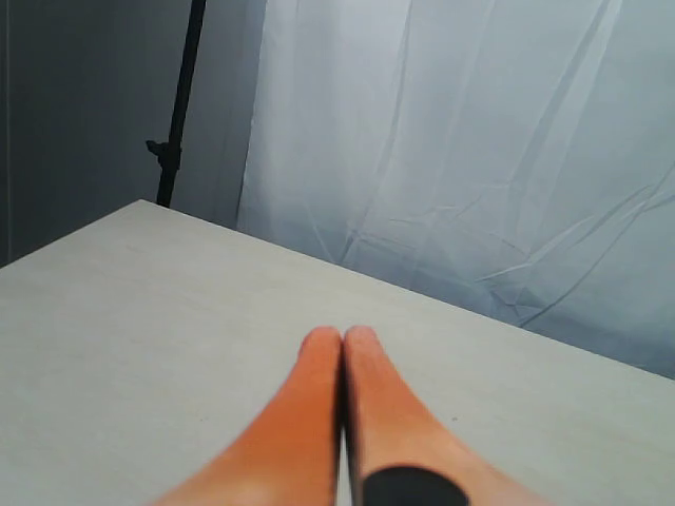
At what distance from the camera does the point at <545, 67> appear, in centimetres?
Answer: It's about 64.2 cm away.
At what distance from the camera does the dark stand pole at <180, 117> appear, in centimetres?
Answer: It's about 76.1 cm away.
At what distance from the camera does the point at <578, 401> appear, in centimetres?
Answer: It's about 58.1 cm away.
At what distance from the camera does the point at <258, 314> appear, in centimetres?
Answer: It's about 57.8 cm away.
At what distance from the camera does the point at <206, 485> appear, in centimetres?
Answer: It's about 6.1 cm away.
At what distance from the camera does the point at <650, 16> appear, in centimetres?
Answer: It's about 59.6 cm away.
